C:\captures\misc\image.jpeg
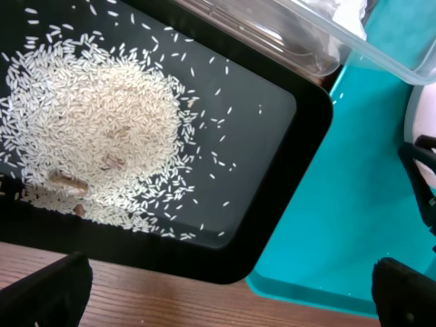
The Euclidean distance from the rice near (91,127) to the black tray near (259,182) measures 6.0 inches.
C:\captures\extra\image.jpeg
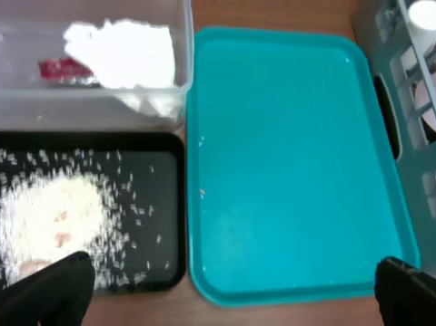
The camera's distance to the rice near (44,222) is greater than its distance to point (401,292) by 11.0 inches.
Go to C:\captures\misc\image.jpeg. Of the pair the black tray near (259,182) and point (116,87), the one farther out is the black tray near (259,182).
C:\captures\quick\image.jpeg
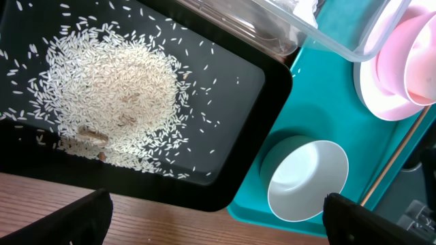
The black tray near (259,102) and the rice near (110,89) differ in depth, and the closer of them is the rice.
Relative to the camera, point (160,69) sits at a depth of 9.0 inches.
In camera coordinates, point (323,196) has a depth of 12.4 inches.
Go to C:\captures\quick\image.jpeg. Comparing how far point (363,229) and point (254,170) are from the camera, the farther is point (254,170).
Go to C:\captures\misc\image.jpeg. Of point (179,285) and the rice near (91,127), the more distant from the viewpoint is point (179,285).
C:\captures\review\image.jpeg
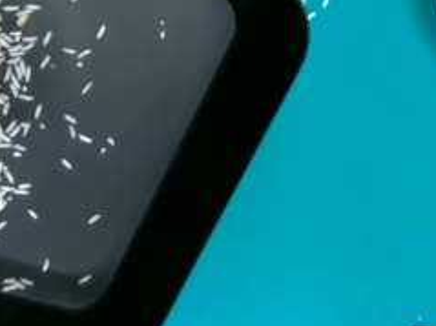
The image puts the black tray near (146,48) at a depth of 10.1 inches.
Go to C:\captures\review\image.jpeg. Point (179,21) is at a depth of 10.2 inches.
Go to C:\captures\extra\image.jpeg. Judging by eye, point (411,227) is 15.2 inches from the camera.
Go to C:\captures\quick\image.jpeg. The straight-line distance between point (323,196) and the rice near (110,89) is 12.2 inches.
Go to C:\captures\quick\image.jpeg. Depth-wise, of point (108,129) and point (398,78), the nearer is point (108,129).
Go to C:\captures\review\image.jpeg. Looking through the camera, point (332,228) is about 13.6 inches away.
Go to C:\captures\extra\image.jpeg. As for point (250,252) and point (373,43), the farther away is point (373,43).
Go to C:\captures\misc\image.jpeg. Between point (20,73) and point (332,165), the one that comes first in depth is point (20,73).
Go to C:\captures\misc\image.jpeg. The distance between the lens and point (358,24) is 8.7 inches.
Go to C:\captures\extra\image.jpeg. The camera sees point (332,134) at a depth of 17.5 inches.
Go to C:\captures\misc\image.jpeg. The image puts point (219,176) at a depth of 10.6 inches.
